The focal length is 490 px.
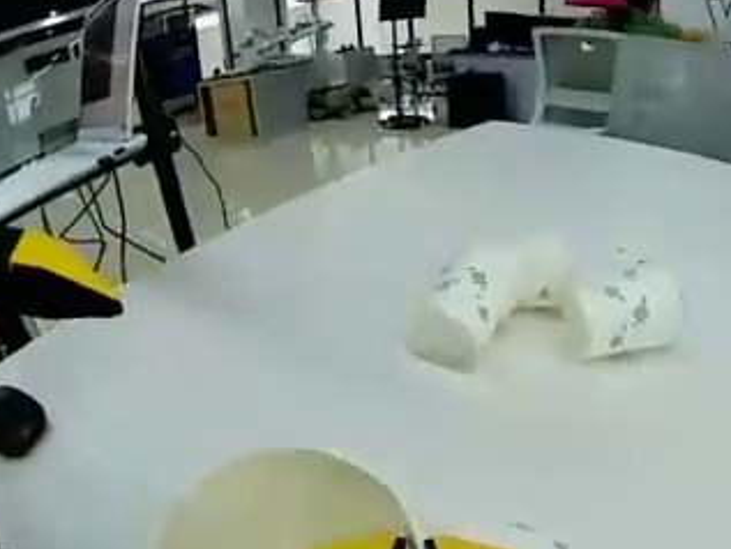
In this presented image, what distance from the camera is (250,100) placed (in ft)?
15.247

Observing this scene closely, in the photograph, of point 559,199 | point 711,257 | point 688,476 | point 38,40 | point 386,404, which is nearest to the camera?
point 688,476

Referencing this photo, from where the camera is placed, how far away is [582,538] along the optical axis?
21.6 centimetres

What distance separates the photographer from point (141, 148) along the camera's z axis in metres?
0.587

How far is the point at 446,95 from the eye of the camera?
4.376 metres

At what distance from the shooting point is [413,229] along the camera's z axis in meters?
0.598

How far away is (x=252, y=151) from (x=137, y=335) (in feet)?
13.974

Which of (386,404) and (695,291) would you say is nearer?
(386,404)

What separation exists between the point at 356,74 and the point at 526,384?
5498mm

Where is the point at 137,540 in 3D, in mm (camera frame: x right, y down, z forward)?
(-147, 162, 246)

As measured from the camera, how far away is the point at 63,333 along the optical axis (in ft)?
1.574

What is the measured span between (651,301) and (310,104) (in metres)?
5.320

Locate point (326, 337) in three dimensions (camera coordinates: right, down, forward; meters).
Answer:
(-0.034, 0.055, 0.416)

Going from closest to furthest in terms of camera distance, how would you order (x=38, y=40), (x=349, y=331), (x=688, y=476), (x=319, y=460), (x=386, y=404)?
(x=319, y=460), (x=688, y=476), (x=386, y=404), (x=349, y=331), (x=38, y=40)

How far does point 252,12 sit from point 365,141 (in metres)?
3.112

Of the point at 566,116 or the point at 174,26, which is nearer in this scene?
the point at 566,116

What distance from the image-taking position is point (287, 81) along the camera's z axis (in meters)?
4.841

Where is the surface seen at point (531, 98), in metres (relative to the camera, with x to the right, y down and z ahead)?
(1.380, -1.527, 3.782)

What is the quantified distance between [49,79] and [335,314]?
6075 millimetres

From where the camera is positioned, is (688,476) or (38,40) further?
(38,40)

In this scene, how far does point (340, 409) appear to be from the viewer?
336 millimetres

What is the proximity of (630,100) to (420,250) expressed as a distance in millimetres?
1171

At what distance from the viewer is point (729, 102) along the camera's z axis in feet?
3.499
